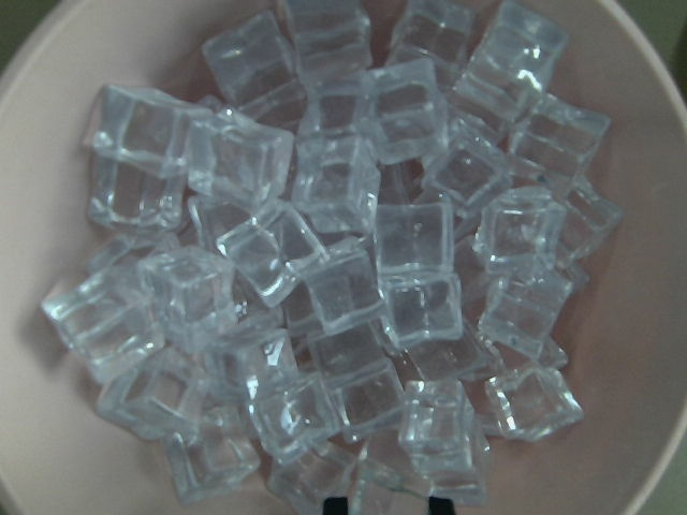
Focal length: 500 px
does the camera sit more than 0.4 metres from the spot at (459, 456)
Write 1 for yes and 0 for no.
0
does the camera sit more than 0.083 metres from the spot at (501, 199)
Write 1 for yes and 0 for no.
1
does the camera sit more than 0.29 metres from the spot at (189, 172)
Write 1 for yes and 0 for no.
0
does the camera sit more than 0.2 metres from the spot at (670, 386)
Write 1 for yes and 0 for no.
0
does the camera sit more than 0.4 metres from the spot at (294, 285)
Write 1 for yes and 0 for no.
0
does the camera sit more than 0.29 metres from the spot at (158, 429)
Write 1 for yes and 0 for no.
0
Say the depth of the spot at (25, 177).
0.122 metres
